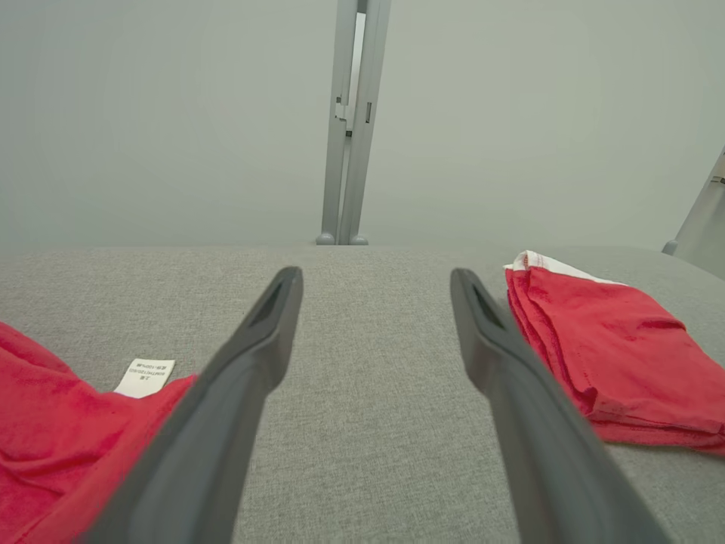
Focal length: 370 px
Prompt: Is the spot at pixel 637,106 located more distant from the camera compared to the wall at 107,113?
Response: Yes

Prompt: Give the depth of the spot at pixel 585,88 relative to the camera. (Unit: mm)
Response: Around 736 millimetres

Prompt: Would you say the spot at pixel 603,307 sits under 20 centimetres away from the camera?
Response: No

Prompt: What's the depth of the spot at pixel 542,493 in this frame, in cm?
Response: Around 5.7 centimetres

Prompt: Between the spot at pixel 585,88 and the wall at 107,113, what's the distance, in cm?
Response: Around 89.5 centimetres

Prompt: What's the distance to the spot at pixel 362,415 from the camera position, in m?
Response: Around 0.236 metres

